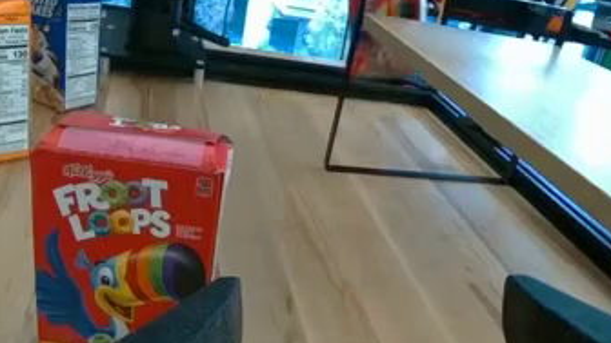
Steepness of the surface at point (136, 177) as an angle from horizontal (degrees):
84
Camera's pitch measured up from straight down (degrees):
65
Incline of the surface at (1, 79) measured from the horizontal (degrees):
88
